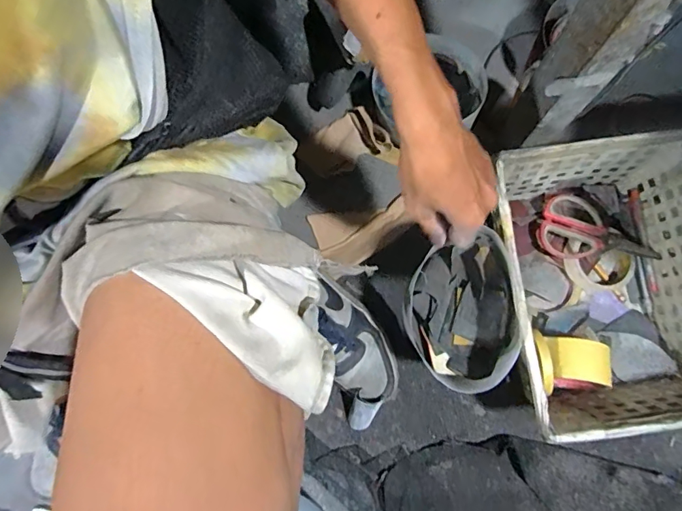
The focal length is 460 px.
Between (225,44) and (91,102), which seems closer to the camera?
(91,102)

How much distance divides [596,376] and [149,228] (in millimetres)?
509

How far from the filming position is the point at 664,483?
56.7 centimetres

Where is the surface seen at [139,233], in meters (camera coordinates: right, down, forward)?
(-0.127, -0.015, 0.303)

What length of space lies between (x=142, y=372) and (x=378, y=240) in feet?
1.529

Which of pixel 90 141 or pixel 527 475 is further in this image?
pixel 527 475

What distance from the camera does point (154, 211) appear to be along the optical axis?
0.313 meters

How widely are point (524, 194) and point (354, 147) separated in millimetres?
268

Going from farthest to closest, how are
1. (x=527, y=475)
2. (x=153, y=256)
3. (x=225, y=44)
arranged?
(x=527, y=475)
(x=225, y=44)
(x=153, y=256)

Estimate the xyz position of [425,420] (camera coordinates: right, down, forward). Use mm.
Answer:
(117, 225, 639)

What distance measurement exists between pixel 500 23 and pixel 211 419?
2.471 feet

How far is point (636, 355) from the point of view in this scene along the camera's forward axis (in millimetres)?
592

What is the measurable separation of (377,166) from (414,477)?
1.447 feet

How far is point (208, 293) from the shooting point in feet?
0.934

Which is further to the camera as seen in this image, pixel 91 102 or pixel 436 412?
pixel 436 412

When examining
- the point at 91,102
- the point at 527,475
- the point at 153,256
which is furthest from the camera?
the point at 527,475

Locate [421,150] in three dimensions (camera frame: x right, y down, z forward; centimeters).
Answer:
(6.0, -7.9, 33.5)

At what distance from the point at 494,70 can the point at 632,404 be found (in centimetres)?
51.6

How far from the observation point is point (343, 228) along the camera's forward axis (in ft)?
2.278

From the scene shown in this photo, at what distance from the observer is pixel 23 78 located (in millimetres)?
228

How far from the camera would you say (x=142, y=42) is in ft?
0.707

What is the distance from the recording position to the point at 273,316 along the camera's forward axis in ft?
0.951

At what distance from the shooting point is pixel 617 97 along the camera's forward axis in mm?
685
